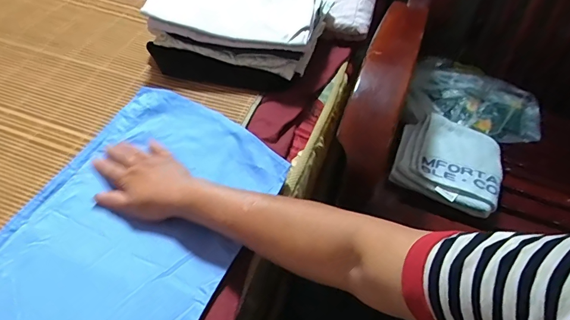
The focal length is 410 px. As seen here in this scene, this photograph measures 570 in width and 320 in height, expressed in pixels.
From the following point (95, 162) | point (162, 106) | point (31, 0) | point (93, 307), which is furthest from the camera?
point (31, 0)

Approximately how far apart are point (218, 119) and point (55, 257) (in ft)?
0.933

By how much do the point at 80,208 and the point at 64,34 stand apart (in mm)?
418

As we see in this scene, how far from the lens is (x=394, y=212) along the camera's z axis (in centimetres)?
69.1

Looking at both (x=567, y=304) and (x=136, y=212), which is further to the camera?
(x=136, y=212)

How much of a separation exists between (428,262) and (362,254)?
0.081 meters

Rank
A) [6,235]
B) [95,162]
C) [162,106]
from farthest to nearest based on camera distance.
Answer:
[162,106] → [95,162] → [6,235]

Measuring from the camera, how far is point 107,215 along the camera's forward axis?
0.529m

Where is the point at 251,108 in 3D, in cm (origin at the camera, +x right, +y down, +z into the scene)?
(-5.2, -8.1, 64.5)

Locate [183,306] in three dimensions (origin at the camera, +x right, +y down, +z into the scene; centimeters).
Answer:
(-11.2, 16.1, 45.1)

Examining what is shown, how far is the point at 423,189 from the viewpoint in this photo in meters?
0.694

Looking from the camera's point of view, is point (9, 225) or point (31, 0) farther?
point (31, 0)

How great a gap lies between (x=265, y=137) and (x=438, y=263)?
354mm

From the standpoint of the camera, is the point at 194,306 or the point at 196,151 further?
the point at 196,151

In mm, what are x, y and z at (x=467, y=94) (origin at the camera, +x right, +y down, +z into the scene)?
(392, -141, 873)

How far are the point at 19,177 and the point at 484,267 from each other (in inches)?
23.26

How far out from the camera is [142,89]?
66.8 cm

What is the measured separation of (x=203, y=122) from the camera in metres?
0.623

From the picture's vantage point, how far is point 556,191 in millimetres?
747

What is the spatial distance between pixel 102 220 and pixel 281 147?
0.267 metres

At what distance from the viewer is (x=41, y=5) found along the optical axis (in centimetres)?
83.0

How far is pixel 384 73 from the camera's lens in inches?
22.29

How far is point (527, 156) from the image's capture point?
0.811 m
